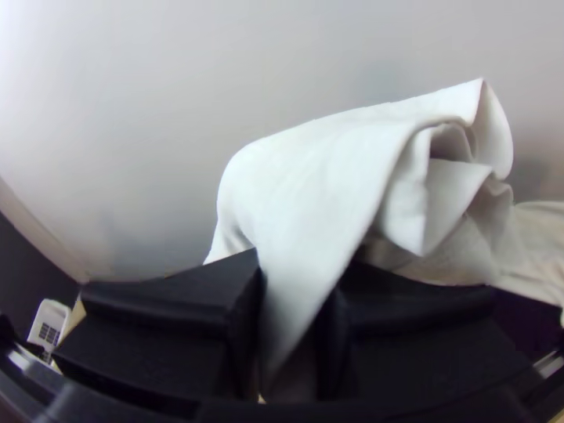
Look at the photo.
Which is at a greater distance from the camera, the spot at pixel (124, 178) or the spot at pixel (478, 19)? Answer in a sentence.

That's the spot at pixel (124, 178).

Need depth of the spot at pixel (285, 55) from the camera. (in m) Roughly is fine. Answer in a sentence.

The spot at pixel (285, 55) sits about 0.29 metres away.

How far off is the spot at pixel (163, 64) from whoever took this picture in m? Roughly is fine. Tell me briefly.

Somewhere near 0.31 metres.

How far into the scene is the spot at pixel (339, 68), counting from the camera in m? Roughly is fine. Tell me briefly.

Close to 0.29 metres.

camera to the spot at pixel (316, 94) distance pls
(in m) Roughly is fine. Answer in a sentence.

The spot at pixel (316, 94) sits about 0.33 metres away.

